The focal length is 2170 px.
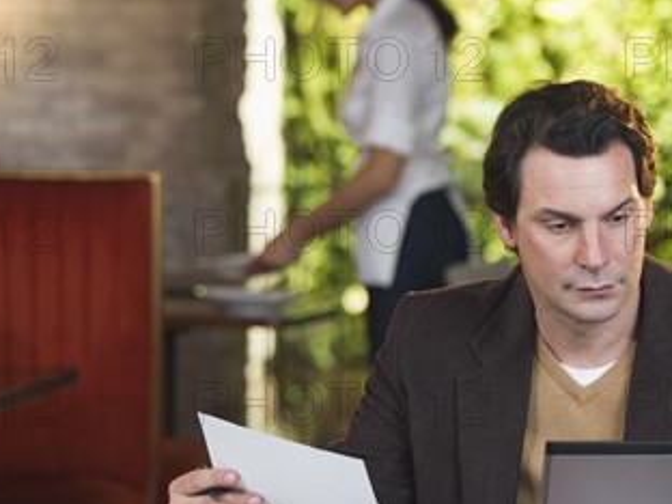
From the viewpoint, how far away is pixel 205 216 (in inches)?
312

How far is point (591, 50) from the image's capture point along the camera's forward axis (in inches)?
313

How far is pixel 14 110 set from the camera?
8.13 m

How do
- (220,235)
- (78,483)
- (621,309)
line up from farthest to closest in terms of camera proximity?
(220,235)
(78,483)
(621,309)

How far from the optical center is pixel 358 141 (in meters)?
5.66

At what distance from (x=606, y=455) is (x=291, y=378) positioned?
20.3 ft

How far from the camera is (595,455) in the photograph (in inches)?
86.4

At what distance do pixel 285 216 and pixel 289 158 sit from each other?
9.5 inches

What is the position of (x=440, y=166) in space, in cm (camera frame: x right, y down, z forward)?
(28, -23, 576)

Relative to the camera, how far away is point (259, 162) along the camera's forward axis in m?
8.08

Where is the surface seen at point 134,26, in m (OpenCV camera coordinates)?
(-0.74, -0.83, 8.05)

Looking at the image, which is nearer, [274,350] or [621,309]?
[621,309]

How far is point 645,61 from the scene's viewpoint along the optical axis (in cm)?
784

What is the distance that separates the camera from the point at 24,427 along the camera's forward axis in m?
5.14

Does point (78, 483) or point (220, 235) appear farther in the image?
point (220, 235)

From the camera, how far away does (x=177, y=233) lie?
7.97 metres

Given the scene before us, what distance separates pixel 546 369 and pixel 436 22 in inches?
115

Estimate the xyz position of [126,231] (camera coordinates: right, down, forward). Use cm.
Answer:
(-50, -5, 513)

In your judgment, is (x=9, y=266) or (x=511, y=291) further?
(x=9, y=266)

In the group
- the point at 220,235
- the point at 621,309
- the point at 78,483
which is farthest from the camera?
the point at 220,235

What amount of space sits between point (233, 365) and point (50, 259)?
2.97 meters

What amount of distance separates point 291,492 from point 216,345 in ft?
18.1

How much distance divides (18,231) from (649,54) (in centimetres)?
333
